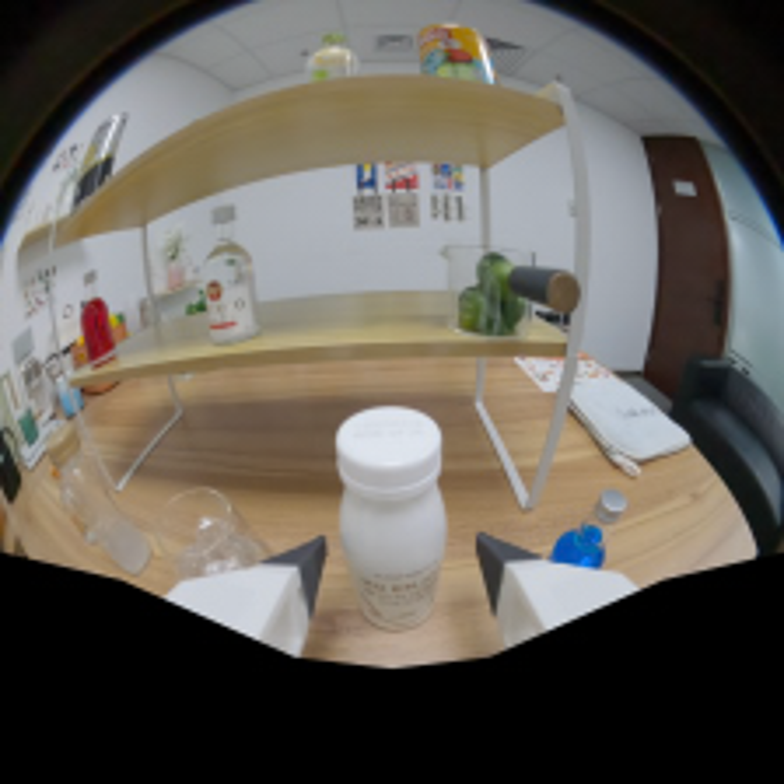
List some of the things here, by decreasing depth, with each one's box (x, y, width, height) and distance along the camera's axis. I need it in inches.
white pouch: [570, 378, 120, 98], 12.5 in
clear glass cup: [158, 486, 115, 95], 7.2 in
clear glass bottle: [203, 206, 56, 137], 6.6 in
clear pitcher: [441, 245, 91, 91], 6.6 in
silver bottle cap: [214, 203, 20, 21], 6.1 in
clear glass bottle: [550, 490, 76, 77], 5.5 in
silver bottle cap: [595, 490, 31, 32], 4.9 in
white plastic bottle: [336, 406, 112, 224], 4.1 in

